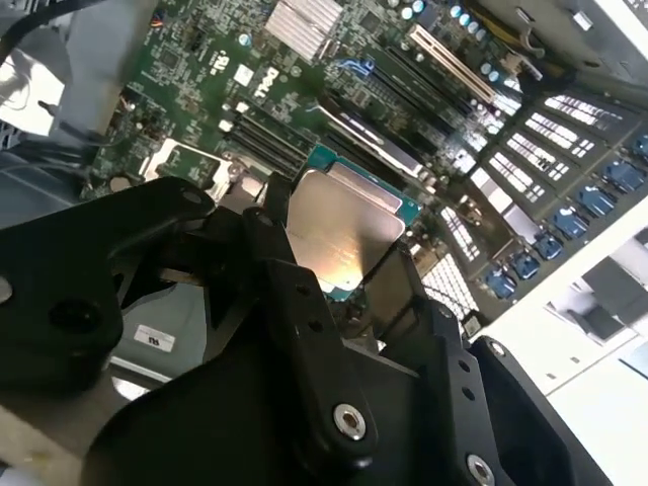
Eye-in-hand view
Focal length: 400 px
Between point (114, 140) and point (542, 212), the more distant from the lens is point (114, 140).
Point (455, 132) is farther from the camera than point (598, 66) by 11 cm.
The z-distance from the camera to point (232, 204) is 38 cm.
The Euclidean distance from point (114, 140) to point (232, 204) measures 11 cm.
